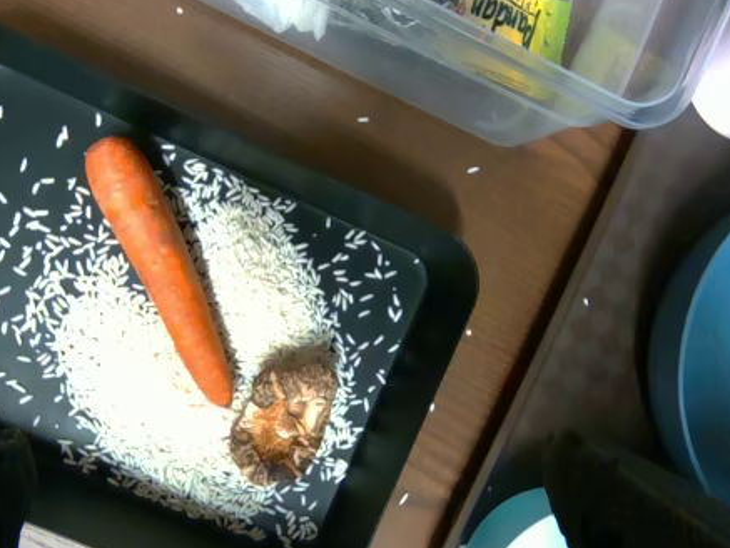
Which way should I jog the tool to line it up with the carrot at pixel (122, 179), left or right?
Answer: Left.
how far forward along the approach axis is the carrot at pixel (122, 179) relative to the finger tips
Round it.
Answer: ~16 centimetres.
